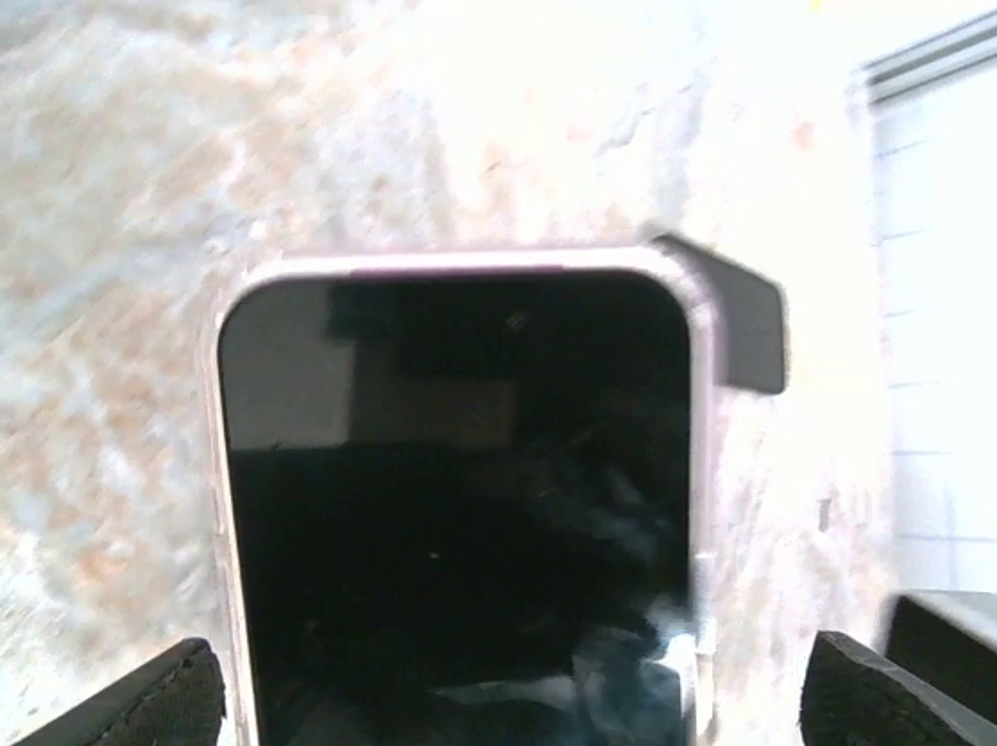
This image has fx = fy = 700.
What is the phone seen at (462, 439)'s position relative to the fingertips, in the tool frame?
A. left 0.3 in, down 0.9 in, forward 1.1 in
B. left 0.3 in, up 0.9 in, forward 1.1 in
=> B
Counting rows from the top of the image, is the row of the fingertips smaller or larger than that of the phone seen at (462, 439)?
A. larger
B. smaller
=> A
